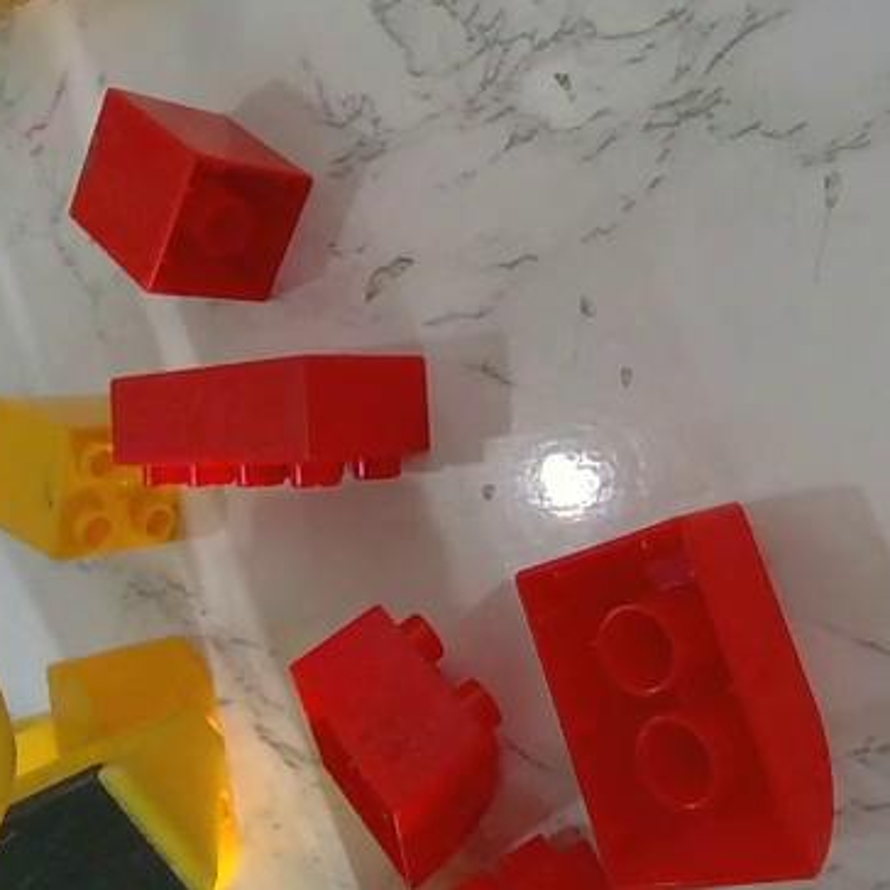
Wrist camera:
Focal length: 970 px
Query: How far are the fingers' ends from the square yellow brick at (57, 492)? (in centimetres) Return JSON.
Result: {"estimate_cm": 16.0}
